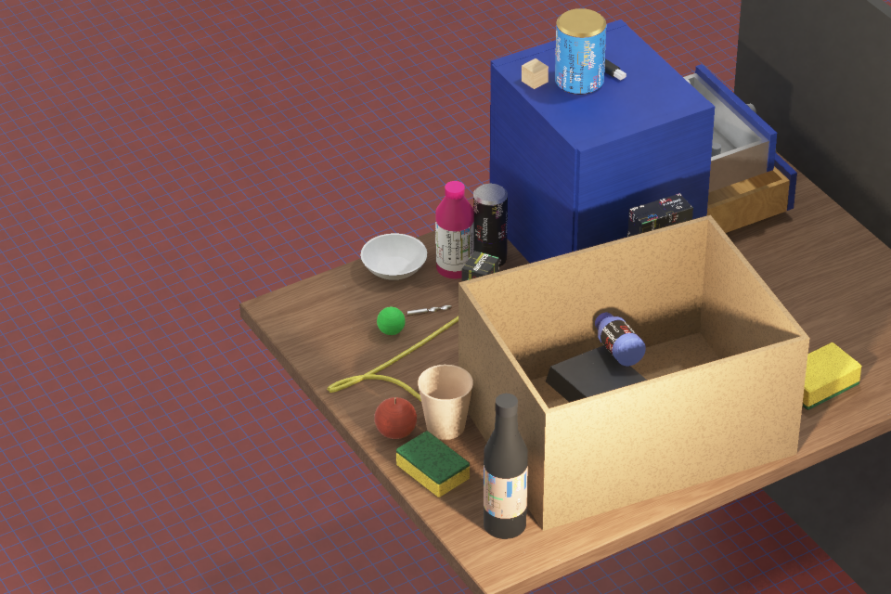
camera-to-cube at [535, 73] distance	397 cm
range to the cup at [445, 399]	385 cm
the sponge at [432, 463] distance from viewpoint	375 cm
the ball at [391, 320] camera range	398 cm
measured depth of pixel [88, 465]	485 cm
